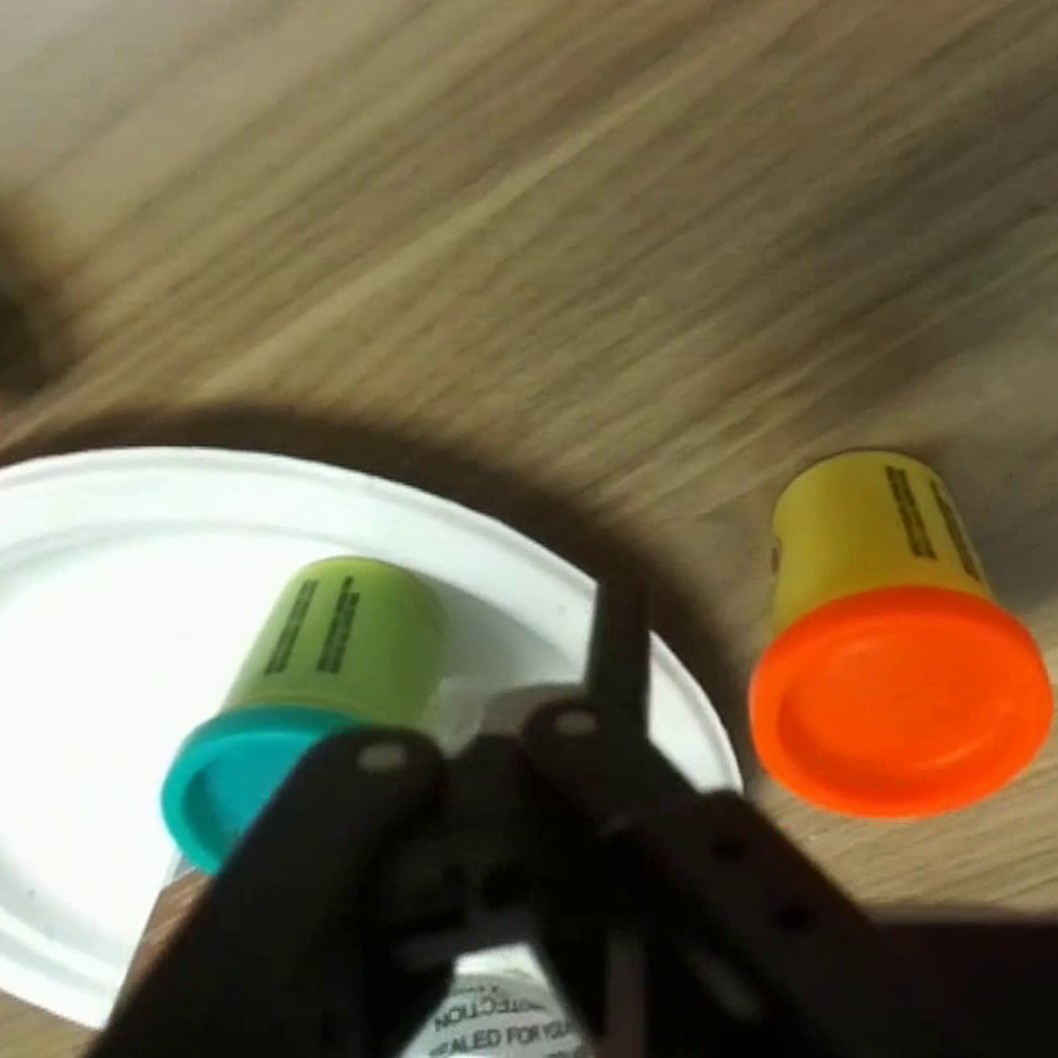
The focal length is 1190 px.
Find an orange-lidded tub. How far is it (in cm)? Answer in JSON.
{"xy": [893, 620], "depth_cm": 19.1}
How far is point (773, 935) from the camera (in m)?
0.085
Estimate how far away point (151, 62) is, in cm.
19.2
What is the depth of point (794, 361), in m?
0.224
